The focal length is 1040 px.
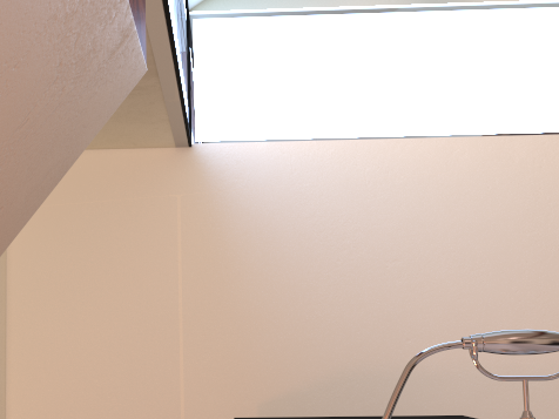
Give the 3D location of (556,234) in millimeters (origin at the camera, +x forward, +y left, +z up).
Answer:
(4496, -1145, -107)

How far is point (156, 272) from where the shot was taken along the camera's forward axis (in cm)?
439

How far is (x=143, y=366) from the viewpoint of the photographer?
432cm

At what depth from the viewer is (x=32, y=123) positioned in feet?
5.28

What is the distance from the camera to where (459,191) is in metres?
4.51

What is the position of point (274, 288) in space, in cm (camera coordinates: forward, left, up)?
(440, 2, -33)

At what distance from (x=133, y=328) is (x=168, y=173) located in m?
0.68

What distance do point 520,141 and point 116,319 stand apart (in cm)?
187

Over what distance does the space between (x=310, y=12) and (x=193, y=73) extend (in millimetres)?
583

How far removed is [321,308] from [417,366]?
0.46m

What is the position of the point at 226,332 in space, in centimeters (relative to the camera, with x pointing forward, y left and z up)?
(436, 22, -52)

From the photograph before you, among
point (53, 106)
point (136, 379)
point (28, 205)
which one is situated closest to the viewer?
point (53, 106)

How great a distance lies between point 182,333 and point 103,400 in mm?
434

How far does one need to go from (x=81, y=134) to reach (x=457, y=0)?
10.1 ft

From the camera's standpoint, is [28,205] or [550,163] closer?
[28,205]

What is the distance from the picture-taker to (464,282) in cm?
444

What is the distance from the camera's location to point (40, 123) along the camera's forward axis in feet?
5.40

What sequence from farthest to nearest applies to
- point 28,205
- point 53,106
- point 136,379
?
point 136,379, point 28,205, point 53,106

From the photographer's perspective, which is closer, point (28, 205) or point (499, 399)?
point (28, 205)

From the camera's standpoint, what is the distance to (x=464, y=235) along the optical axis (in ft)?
14.7

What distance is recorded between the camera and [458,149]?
454cm

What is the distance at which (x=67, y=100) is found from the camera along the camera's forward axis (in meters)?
1.70

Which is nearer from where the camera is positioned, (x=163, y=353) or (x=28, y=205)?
(x=28, y=205)
